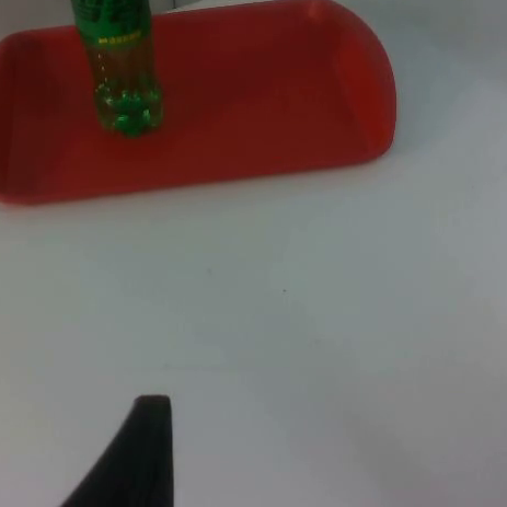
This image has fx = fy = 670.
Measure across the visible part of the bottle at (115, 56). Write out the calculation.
Real size: about 5.4 cm
Edge pixels: (89, 60), (153, 52)
Size in pixels = sqrt((153 - 89)^2 + (60 - 52)^2) = 64 px
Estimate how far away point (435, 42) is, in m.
0.683
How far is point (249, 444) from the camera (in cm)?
42.1
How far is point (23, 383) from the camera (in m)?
0.459
